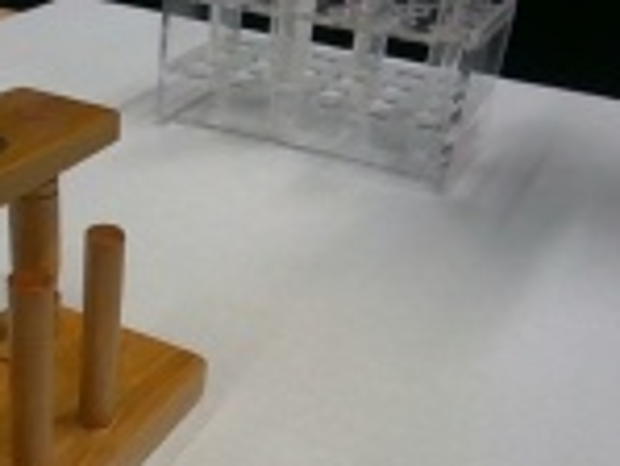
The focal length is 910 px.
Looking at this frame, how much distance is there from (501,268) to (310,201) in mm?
88

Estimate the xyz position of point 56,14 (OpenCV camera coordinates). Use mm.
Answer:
(-186, -160, 658)

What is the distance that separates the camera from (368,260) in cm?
37.3

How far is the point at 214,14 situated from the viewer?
46.8 cm

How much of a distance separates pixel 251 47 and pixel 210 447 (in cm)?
28.8

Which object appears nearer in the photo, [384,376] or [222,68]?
[384,376]

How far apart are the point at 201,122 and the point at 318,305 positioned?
18.4 cm

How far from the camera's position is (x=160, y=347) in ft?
0.887

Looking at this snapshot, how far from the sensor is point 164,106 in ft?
1.589

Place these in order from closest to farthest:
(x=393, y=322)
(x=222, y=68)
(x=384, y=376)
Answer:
(x=384, y=376), (x=393, y=322), (x=222, y=68)

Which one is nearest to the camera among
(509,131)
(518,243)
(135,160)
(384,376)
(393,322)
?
(384,376)

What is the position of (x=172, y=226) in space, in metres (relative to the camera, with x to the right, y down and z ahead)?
(-0.058, -0.003, 0.377)

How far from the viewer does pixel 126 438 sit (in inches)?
9.13

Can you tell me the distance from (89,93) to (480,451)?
0.331 m

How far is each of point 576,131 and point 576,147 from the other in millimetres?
26

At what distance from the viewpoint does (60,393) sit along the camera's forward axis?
24.4cm

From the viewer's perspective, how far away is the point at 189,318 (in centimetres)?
31.5

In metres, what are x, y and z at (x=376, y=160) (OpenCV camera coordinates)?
(0.030, -0.035, 0.461)

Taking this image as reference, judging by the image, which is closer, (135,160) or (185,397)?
(185,397)

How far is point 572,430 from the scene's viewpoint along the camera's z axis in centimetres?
28.9

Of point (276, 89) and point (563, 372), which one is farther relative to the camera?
point (276, 89)

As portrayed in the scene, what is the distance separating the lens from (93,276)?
8.31 inches

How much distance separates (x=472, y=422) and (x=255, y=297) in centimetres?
9.1
